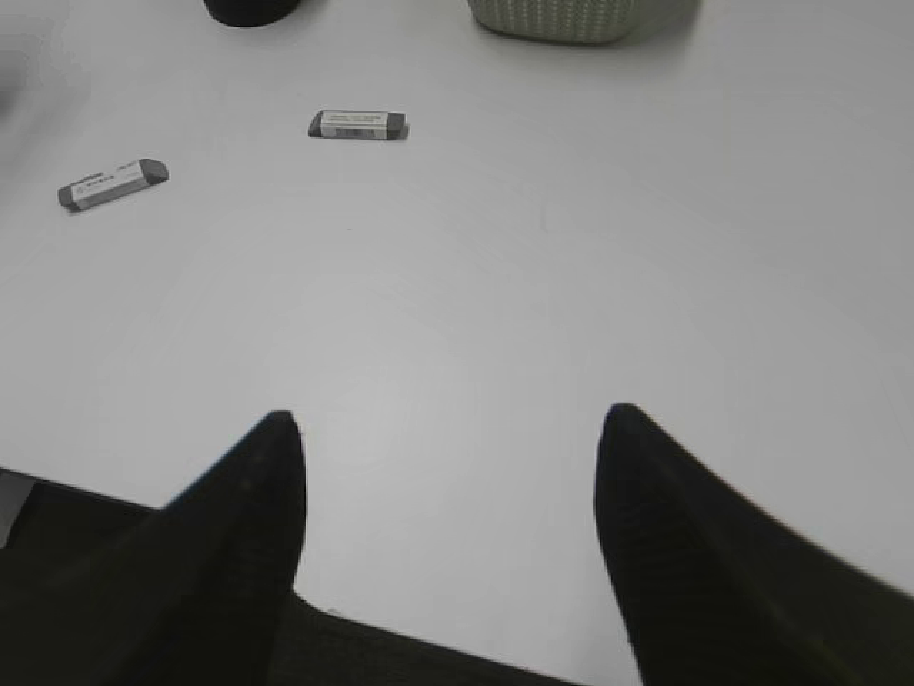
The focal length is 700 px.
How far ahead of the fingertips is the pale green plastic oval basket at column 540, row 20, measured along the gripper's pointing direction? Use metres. 0.414 metres
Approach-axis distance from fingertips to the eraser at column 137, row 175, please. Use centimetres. 34.5 centimetres
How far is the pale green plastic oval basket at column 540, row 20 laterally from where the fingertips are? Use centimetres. right by 6.7 centimetres
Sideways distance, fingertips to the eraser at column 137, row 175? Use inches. left by 7.5 inches
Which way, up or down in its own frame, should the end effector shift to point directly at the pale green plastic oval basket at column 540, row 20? up
